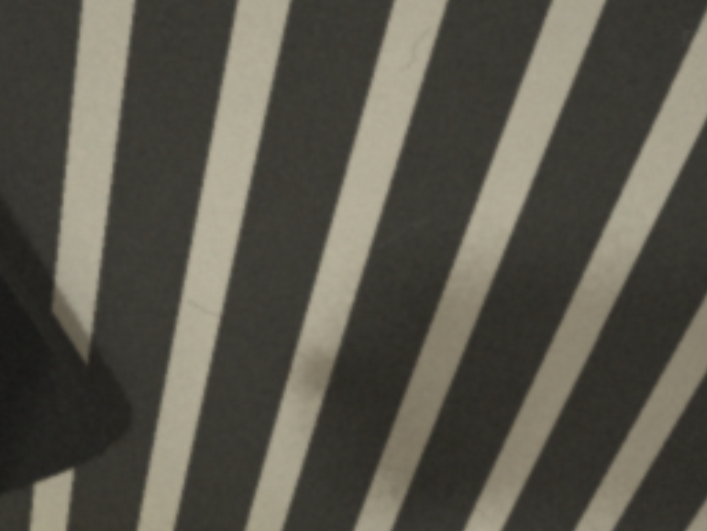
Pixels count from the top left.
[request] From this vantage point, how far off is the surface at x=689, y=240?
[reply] ~170 millimetres.
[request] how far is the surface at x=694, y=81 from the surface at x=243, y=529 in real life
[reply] ~131 millimetres.
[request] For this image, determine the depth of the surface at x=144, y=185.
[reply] ~142 millimetres.
